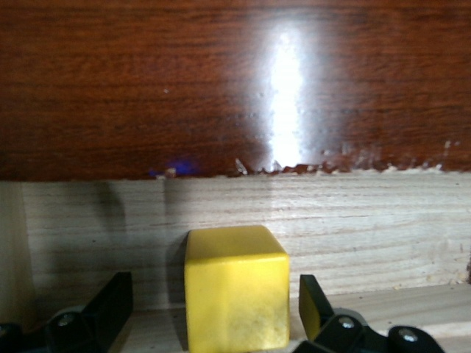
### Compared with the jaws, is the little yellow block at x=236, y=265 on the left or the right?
Right, as far as I can tell.

